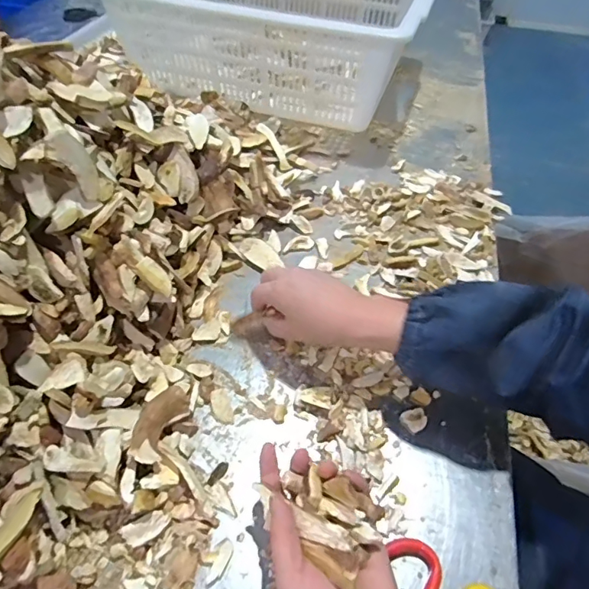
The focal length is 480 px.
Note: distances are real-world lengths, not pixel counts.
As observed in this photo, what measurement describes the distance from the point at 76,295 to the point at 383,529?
330 mm

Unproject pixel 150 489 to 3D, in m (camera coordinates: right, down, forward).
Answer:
(-0.118, 0.157, 0.403)

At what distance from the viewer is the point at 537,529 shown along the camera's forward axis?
1.471 feet

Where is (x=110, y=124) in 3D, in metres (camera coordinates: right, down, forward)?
(-0.193, -0.178, 0.480)

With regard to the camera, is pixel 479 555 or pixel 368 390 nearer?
pixel 479 555

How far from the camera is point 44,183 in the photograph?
15.54 inches

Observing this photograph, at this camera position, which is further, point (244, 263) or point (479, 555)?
point (244, 263)

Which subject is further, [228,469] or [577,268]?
[577,268]

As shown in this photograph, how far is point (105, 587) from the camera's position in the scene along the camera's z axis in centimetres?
37.3

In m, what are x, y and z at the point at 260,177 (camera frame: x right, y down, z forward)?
(-0.044, -0.155, 0.615)

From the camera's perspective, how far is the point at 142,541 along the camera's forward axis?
387 millimetres

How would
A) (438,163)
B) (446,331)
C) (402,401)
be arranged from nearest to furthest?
1. (446,331)
2. (402,401)
3. (438,163)

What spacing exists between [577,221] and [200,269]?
62.4cm

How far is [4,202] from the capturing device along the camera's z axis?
375 mm

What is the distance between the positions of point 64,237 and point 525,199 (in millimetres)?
1766

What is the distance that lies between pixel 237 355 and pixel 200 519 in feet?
0.515

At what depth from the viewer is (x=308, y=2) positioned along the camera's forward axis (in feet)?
3.222

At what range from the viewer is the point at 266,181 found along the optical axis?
610 millimetres

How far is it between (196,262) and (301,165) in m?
0.273

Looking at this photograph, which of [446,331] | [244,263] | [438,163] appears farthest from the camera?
[438,163]

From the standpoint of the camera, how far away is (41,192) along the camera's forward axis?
386 millimetres

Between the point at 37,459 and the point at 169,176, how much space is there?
1.025 ft

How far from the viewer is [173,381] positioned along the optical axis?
468mm
